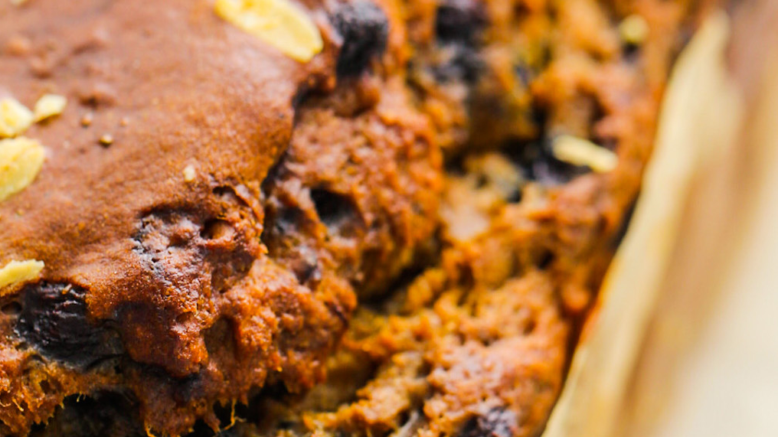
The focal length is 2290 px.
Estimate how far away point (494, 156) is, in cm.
23.4
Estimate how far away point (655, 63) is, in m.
0.242
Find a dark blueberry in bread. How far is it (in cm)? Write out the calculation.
Pixel: (63, 326)
Edges: (21, 293), (114, 357)
Apparent size = √((114 - 21)² + (357 - 293)²) = 113 px
Real size ≈ 1.0 cm
Distance from the camera = focal length × real size / apparent size = 2290 × 1.0 / 113 = 20.3 cm
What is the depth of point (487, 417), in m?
0.213
